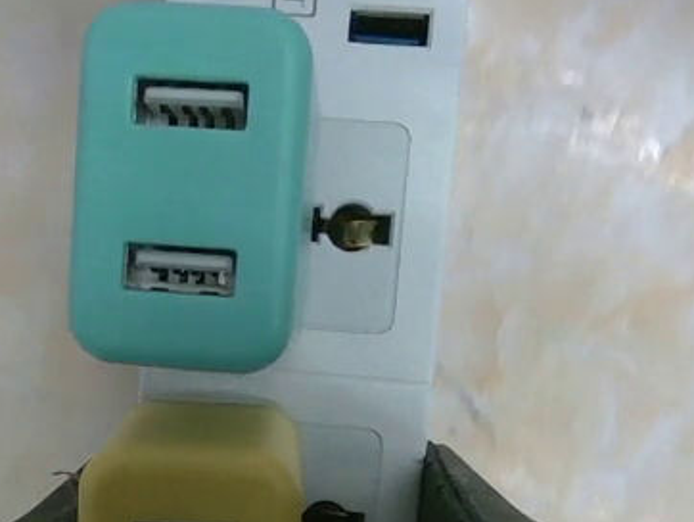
For the adjacent teal plug at pixel (x=196, y=73) to come early in a sideways sweep across the picture, which side should the sweep start on, right or left?
Answer:
left
Of the two sideways gaps around the adjacent teal plug at pixel (x=196, y=73), is the gap to the left border the larger one?
Answer:
no
